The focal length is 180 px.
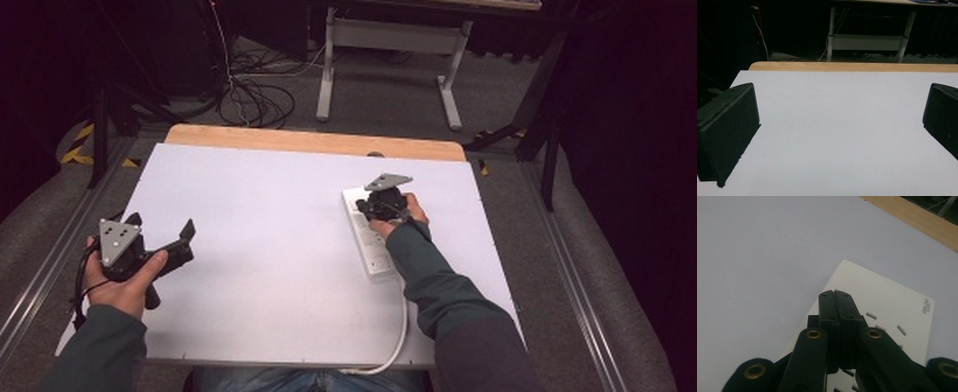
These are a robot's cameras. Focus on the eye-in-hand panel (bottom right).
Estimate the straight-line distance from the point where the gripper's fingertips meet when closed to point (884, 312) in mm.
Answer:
52

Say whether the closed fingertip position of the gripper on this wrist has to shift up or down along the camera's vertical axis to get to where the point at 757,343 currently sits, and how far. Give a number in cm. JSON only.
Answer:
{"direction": "down", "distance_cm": 3.0}

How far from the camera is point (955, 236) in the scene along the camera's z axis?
0.897ft

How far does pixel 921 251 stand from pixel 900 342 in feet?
0.488

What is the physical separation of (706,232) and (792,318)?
145mm

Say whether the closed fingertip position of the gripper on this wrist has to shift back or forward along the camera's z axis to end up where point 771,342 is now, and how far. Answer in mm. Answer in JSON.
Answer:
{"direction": "forward", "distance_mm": 25}

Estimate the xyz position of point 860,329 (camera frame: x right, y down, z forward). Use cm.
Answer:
(1.4, 1.5, 7.8)

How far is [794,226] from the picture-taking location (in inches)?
8.54

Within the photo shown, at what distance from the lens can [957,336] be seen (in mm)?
172

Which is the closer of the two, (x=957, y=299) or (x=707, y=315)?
(x=707, y=315)

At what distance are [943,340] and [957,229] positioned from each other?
20.3 cm

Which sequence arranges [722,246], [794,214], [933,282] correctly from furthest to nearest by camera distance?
[794,214]
[933,282]
[722,246]

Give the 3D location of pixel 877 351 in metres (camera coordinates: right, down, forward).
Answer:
(0.017, 0.020, 0.063)

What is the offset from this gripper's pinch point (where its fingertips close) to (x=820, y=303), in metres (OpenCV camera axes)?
(-0.004, -0.004, -0.019)

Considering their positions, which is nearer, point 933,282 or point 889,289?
point 889,289

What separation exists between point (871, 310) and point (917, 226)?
200 mm

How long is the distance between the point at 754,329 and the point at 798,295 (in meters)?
0.049

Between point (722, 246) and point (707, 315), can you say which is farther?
point (722, 246)

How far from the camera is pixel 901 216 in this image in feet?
0.917

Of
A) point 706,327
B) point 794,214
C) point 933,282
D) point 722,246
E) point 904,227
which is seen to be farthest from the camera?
point 904,227

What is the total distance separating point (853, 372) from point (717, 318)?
11.5 centimetres

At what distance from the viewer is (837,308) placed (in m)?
0.089

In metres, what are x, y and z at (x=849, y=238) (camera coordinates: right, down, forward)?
(0.026, -0.069, 0.222)

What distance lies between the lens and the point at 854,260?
0.202 meters

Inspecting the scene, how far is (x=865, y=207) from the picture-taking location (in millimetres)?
264

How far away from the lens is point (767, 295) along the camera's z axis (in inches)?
6.28

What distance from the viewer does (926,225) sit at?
0.909 feet
